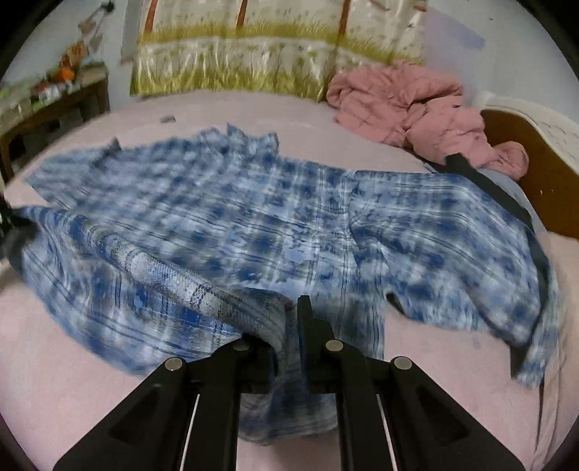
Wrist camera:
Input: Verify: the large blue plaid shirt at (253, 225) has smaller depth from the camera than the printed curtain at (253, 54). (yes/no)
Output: yes
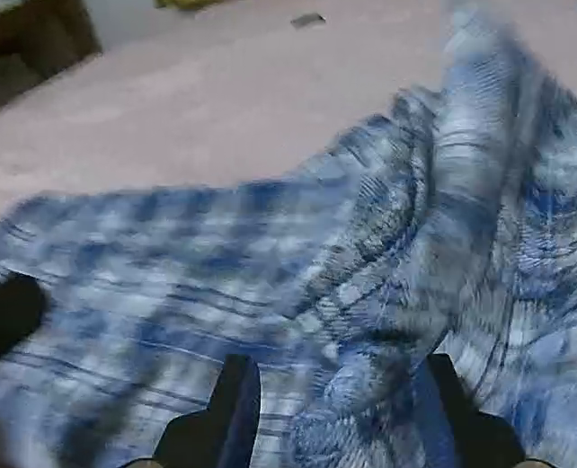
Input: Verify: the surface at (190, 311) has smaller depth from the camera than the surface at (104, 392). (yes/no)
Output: no
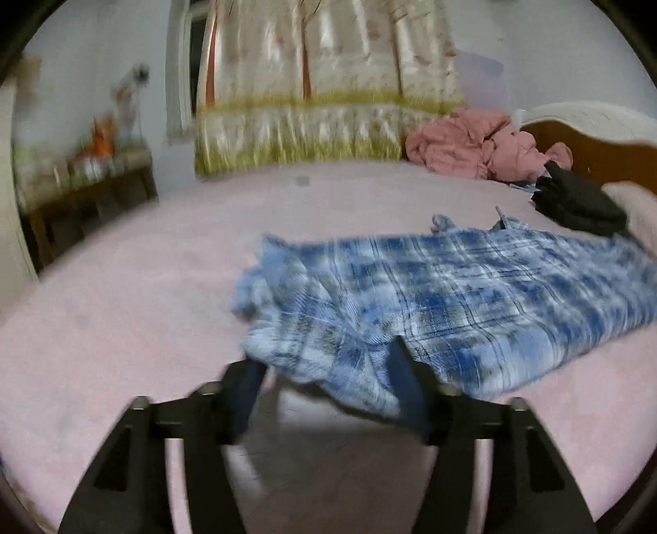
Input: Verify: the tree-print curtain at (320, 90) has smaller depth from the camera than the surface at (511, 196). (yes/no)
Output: no
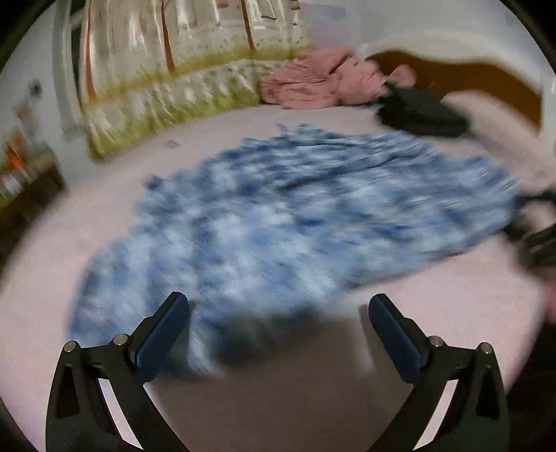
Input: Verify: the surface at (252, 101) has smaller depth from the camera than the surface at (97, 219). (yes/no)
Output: no
